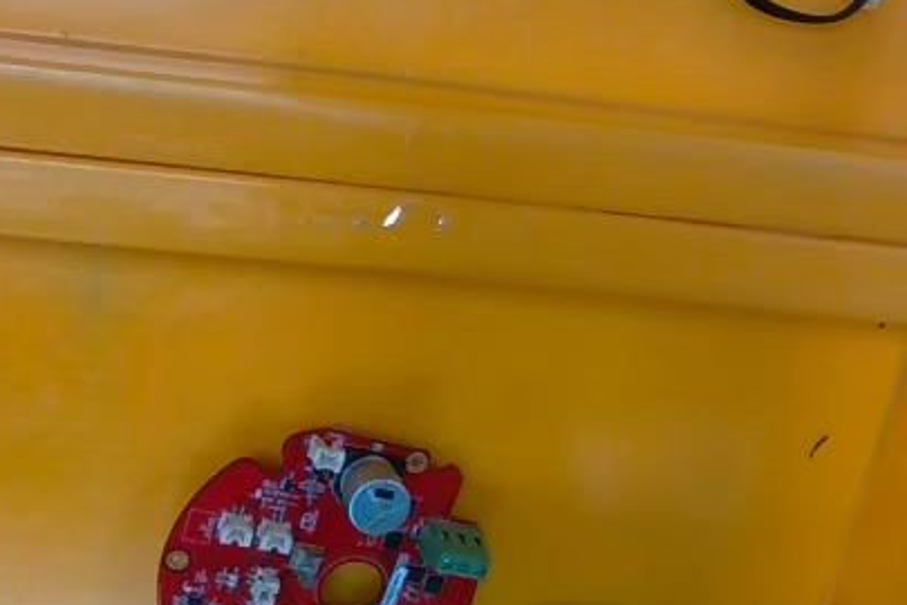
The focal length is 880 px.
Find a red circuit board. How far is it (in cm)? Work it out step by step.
Pixel: (234, 563)
Edge pixels: (159, 594), (420, 557)
Apparent size = √((420 − 159)² + (594 − 557)²) = 264 px
Physical size ≈ 7.4 cm
Depth = focal length × physical size ÷ apparent size = 880 × 7.4 ÷ 264 = 24.7 cm
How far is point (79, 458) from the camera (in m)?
0.240
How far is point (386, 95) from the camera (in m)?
0.203
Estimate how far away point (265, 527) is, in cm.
23.7
